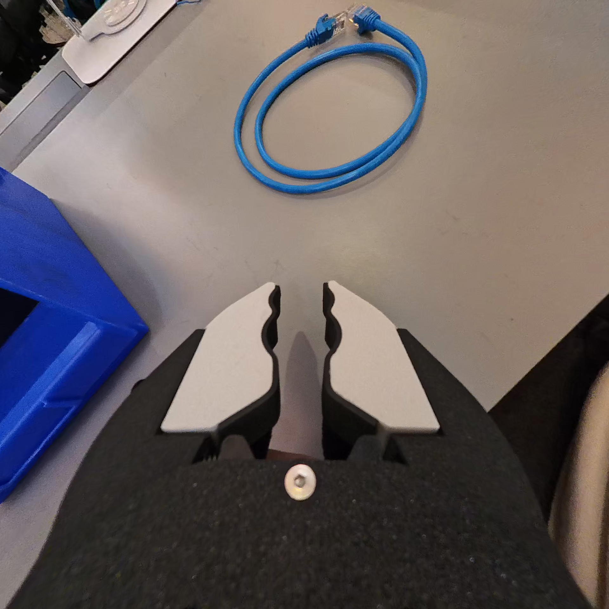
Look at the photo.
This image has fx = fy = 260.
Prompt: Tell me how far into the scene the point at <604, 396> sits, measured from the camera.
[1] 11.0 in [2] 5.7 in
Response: [2]

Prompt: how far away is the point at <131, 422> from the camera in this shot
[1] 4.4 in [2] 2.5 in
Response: [2]

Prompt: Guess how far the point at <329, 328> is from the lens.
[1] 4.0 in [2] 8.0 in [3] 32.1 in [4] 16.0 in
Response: [1]

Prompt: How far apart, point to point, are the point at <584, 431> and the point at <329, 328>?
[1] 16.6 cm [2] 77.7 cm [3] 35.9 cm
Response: [1]

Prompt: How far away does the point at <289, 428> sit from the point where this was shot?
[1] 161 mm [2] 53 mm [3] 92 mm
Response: [1]

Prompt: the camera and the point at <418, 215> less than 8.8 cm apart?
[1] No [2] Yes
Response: [1]

